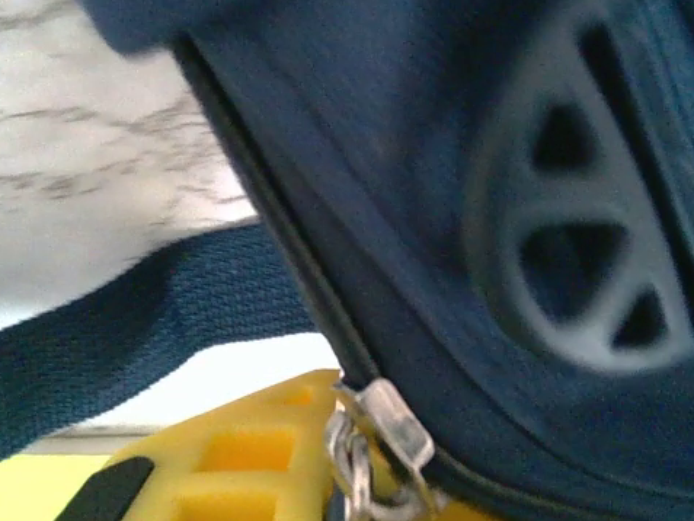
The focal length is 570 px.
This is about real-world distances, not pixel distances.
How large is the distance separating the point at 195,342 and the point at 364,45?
6.5 cm

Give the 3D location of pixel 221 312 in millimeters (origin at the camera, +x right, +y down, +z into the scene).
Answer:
(-23, 10, 107)

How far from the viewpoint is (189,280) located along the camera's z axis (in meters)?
0.106

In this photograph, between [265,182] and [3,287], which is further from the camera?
[3,287]

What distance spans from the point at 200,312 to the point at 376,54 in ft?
0.200

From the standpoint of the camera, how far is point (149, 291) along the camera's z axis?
103 millimetres

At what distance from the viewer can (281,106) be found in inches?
2.63

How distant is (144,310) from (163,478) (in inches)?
1.80

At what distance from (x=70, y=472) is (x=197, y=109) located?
0.251 feet

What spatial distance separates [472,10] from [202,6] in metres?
0.033

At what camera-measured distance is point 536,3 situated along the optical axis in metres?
0.068

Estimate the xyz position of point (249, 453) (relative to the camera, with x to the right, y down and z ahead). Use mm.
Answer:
(-12, 24, 73)

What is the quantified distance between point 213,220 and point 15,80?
4.0cm

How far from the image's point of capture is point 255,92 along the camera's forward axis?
67mm

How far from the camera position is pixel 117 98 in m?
0.093

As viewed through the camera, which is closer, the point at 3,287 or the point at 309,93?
the point at 309,93

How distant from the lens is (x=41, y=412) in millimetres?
92

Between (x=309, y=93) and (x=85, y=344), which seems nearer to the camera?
(x=309, y=93)

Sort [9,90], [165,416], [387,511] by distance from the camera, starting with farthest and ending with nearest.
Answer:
1. [165,416]
2. [9,90]
3. [387,511]

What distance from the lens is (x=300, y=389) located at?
3.29 inches

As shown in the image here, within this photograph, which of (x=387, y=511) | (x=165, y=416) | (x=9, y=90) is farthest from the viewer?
(x=165, y=416)

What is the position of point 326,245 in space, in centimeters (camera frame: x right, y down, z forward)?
(-0.2, -0.2, 6.6)

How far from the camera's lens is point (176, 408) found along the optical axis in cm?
12.0
